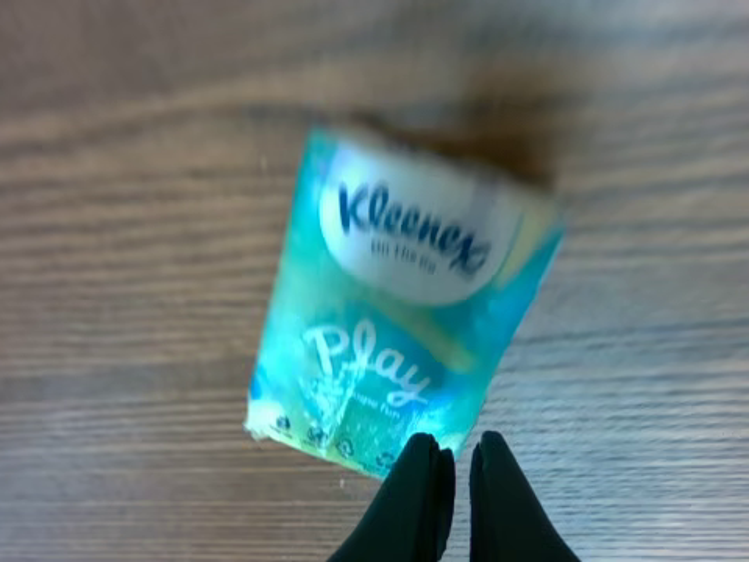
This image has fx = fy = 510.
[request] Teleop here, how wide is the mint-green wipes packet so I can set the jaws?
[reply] Approx. 4.9cm
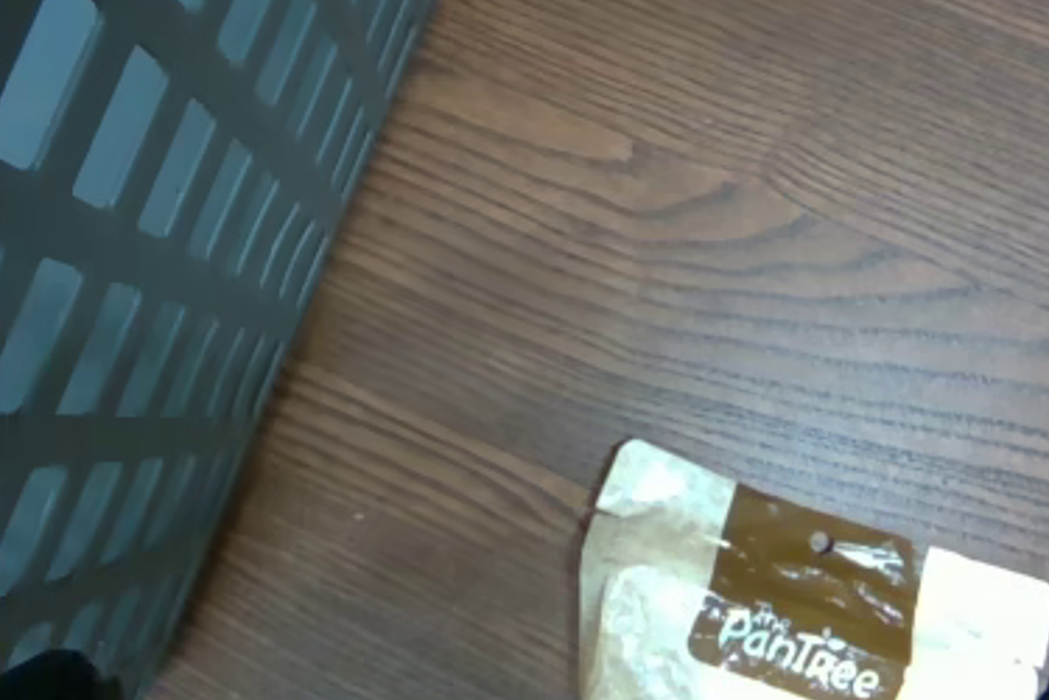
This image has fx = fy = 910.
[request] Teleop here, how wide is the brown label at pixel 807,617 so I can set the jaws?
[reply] Approx. 6.9cm
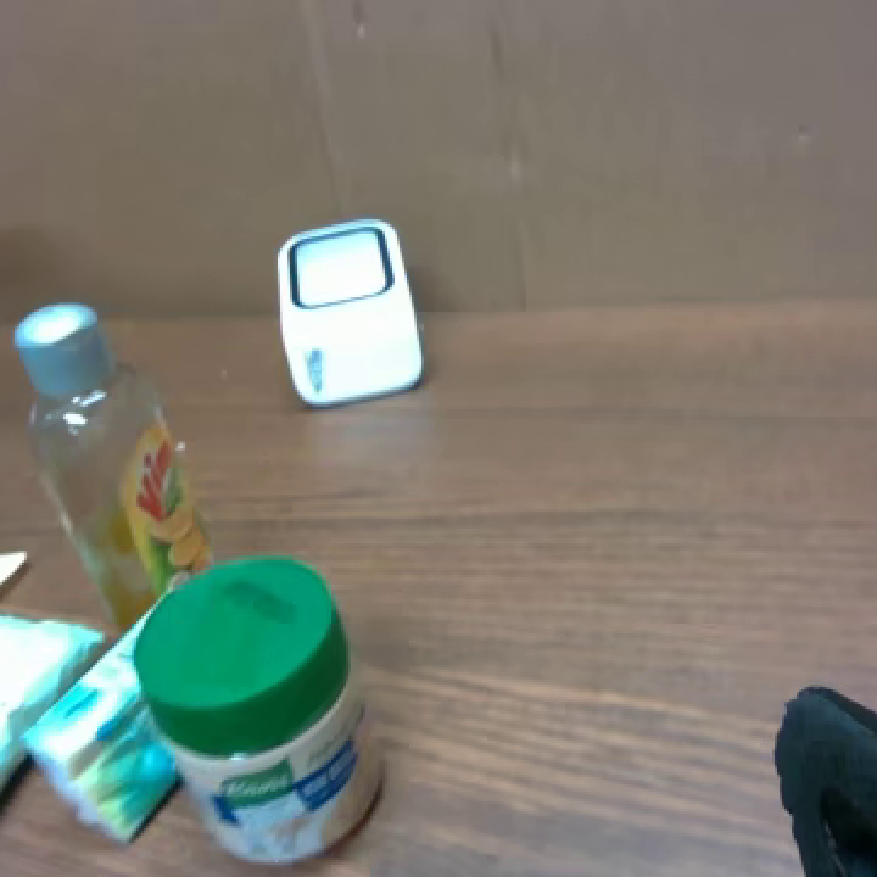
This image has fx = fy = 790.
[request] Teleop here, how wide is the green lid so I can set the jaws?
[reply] Approx. 6.1cm
